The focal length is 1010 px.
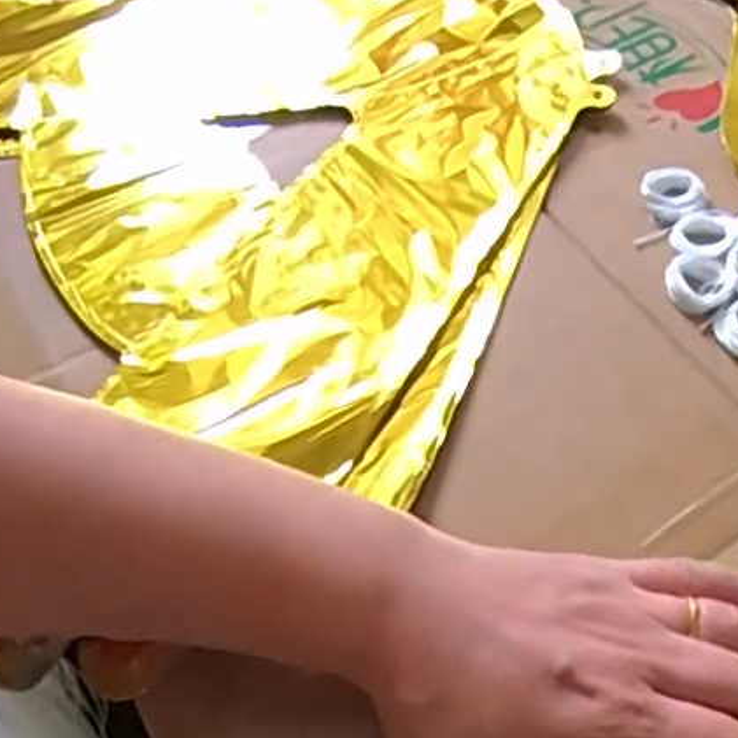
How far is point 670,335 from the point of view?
0.428 metres

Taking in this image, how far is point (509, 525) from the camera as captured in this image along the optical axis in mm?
375

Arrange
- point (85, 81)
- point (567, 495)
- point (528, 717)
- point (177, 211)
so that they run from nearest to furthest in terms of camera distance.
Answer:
point (528, 717) → point (567, 495) → point (177, 211) → point (85, 81)

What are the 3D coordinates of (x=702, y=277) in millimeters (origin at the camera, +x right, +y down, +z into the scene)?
(147, -40, 436)

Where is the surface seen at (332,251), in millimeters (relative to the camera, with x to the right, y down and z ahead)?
(-16, -54, 456)

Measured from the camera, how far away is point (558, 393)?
41.2 cm

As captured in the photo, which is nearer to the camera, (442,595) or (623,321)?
(442,595)

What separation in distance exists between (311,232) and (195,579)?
0.201 meters

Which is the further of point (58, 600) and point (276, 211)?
point (276, 211)

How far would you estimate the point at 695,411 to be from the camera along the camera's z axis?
0.407 metres

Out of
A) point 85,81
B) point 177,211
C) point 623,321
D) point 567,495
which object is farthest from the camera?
point 85,81

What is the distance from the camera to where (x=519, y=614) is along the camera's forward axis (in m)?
0.311

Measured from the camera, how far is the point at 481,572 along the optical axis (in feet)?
1.046

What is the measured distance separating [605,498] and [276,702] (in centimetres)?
14.1

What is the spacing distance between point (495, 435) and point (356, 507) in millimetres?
96

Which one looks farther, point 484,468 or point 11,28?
point 11,28

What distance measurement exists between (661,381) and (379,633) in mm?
178

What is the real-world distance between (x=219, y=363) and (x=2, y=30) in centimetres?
28.5

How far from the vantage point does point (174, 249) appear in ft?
1.508

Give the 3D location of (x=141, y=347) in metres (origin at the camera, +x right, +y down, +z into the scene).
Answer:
(-0.096, -0.009, 0.432)

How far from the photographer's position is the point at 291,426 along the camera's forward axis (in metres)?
0.406

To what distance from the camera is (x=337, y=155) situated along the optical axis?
49.0 cm

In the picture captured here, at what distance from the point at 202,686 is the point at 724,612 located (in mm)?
175
